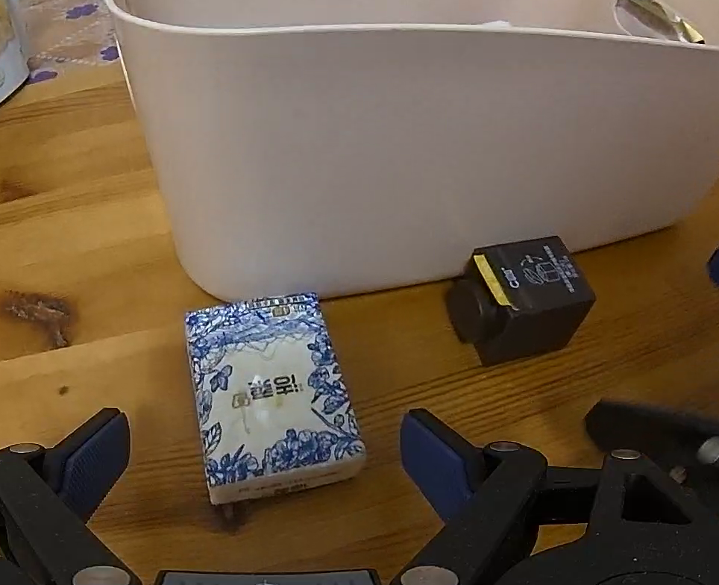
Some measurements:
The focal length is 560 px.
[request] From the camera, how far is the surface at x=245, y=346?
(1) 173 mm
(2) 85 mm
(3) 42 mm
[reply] 1
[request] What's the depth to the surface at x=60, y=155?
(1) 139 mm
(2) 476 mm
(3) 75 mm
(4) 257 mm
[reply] 4
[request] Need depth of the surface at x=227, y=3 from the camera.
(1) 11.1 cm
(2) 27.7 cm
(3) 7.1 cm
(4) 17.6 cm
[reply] 2
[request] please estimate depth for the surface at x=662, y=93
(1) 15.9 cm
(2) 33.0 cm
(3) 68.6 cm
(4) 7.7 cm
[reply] 1
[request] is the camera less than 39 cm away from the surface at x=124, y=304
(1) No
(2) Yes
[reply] 2
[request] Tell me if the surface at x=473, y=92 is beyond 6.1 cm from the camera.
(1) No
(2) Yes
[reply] 2
